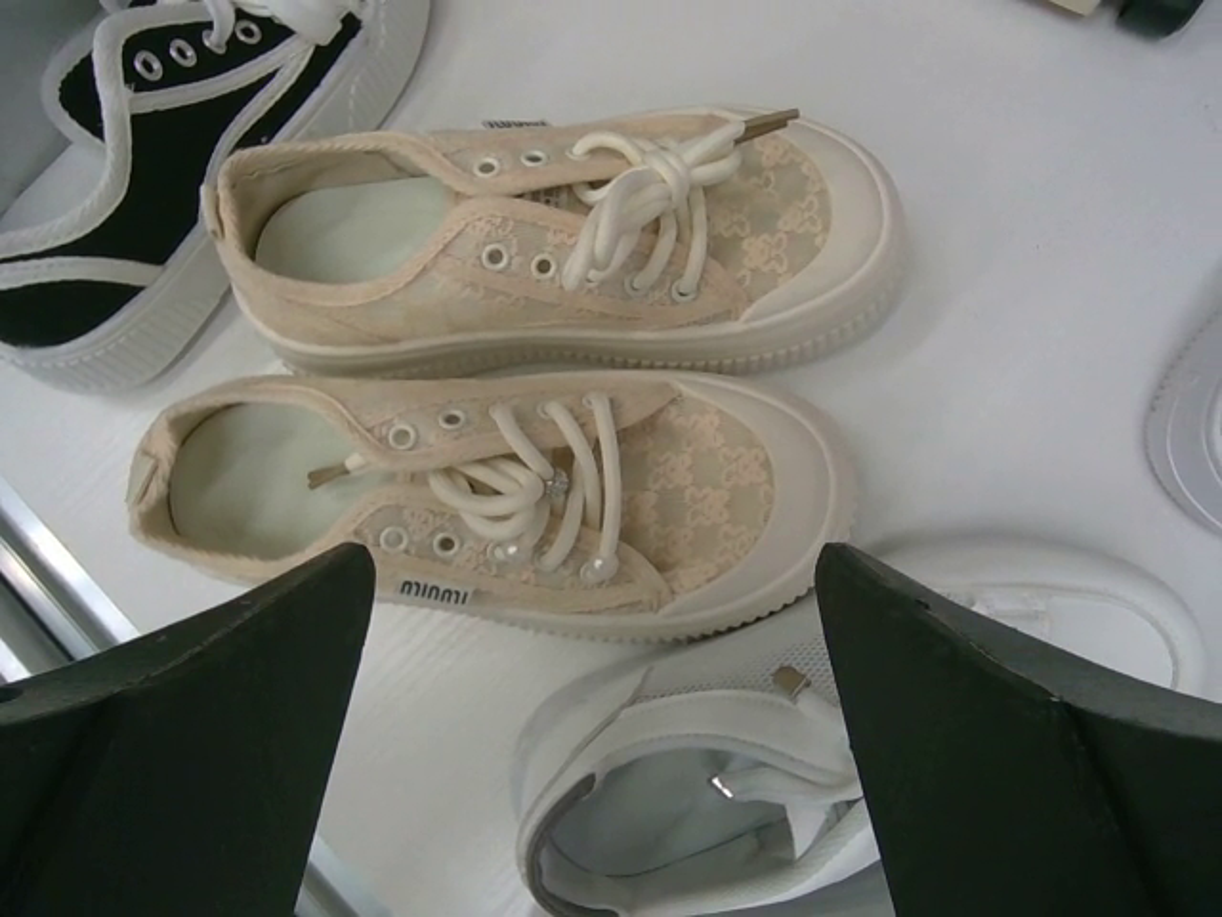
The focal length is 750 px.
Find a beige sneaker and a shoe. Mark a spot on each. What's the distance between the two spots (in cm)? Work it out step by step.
Beige sneaker: pixel (613, 505), depth ≈ 23.0 cm
Shoe: pixel (111, 276), depth ≈ 26.2 cm
Gap across the image ≈ 19.5 cm
Depth gap = 26.2 - 23.0 = 3.2 cm
Total distance = sqrt(gap across the image^2 + depth gap^2) = sqrt(19.5^2 + 3.2^2) = 19.8 cm
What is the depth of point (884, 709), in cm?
11.6
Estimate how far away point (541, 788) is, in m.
0.221
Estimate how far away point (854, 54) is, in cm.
31.9
